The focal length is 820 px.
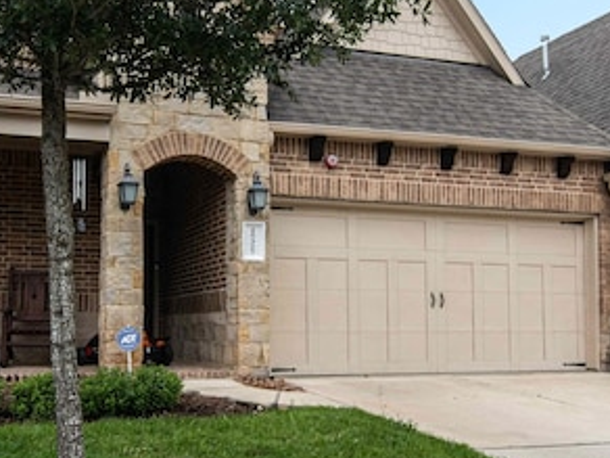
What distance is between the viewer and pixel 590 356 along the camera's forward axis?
11.7 meters

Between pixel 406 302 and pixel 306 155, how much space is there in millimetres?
2318

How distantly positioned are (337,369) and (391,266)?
1.49 meters

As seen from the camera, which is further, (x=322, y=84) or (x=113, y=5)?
(x=322, y=84)

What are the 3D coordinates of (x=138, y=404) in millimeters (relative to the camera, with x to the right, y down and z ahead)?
(-1377, 1450, 6626)

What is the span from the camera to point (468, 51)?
13.2 m

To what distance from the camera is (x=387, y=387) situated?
29.9 feet

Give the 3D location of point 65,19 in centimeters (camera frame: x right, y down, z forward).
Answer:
(-104, -91, 345)

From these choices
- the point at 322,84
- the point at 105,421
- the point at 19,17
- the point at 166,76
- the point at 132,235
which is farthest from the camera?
the point at 322,84

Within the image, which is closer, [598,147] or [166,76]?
[166,76]

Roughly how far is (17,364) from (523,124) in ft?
24.4

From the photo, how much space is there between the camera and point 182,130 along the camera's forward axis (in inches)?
365

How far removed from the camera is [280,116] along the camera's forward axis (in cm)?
1000

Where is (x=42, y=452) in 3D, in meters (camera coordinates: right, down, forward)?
(-1.68, 1.44, 5.08)

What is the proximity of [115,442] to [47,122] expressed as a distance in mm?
2661

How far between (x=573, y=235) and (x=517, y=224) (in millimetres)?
935

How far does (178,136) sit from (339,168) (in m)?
2.12

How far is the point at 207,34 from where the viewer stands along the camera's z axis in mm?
3866

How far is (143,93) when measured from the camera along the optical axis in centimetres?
425

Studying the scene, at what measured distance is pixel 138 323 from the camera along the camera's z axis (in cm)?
893

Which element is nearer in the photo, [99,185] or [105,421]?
[105,421]

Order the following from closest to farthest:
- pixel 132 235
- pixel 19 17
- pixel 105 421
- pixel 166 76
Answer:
pixel 19 17 → pixel 166 76 → pixel 105 421 → pixel 132 235

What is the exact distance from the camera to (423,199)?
10.6 m
